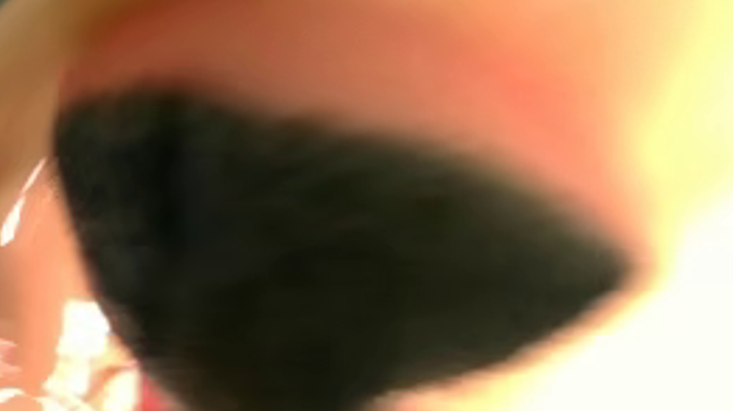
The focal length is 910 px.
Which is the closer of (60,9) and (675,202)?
(60,9)

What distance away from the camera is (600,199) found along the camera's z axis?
0.108 metres

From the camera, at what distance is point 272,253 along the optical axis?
0.102 meters

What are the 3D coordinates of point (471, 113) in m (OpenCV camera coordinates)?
(0.011, -0.010, 0.100)

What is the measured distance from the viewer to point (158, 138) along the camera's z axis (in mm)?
96

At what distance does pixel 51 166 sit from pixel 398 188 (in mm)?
38

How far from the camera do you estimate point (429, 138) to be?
0.101 m

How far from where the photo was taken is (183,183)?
98mm

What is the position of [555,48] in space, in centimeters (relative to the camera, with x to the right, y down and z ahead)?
(1.9, -1.6, 9.9)

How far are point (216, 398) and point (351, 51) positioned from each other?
4.3 cm

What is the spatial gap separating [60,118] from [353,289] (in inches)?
1.51

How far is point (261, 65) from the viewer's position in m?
0.094

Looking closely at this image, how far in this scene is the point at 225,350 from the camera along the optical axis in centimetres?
10.4

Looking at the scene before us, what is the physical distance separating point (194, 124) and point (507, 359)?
0.049m

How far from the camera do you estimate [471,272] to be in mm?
109

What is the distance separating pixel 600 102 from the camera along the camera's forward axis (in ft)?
0.336

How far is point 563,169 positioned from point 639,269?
17mm

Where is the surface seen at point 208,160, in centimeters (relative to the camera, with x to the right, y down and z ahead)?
(-1.7, -0.5, 9.7)

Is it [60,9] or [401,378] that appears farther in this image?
[401,378]
